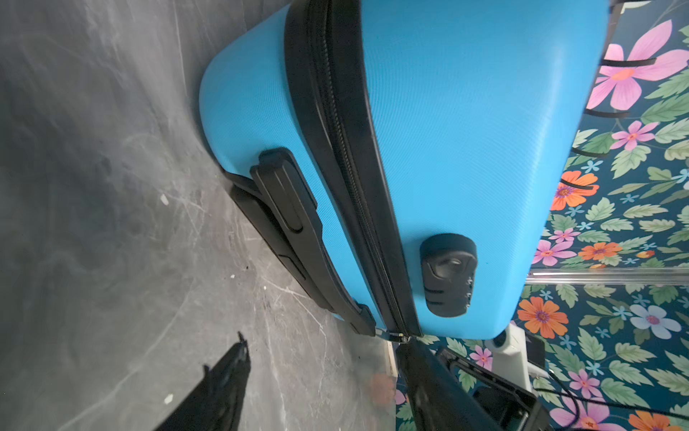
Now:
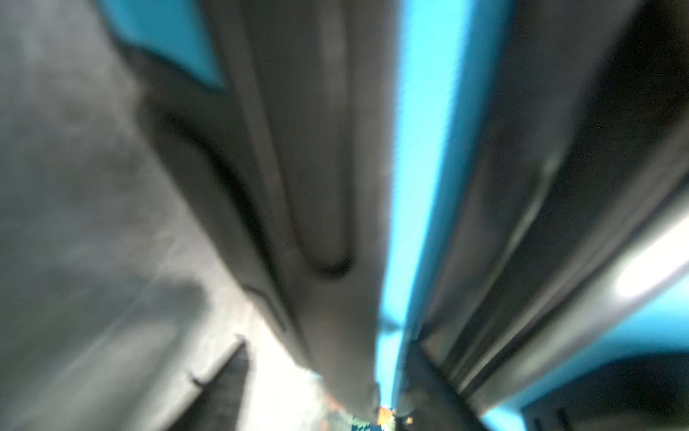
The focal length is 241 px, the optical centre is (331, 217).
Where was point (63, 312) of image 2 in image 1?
[141, 324]
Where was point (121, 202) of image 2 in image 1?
[160, 262]
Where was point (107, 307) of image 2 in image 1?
[161, 320]
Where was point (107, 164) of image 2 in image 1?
[150, 244]
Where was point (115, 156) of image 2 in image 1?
[154, 238]
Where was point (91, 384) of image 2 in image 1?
[159, 361]
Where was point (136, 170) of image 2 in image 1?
[166, 242]
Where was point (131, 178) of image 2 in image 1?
[164, 248]
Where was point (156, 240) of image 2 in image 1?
[183, 279]
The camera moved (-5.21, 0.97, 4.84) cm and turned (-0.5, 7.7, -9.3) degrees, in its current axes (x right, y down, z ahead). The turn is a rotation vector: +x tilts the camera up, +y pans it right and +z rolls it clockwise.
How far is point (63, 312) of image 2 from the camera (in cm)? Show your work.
In image 1: (141, 324)
Lens distortion: small, but non-square pixels can throw off triangulation
Depth ≈ 6.3 cm
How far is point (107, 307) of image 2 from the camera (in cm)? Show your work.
In image 1: (161, 320)
Lens distortion: small, but non-square pixels can throw off triangulation
Depth ≈ 7.3 cm
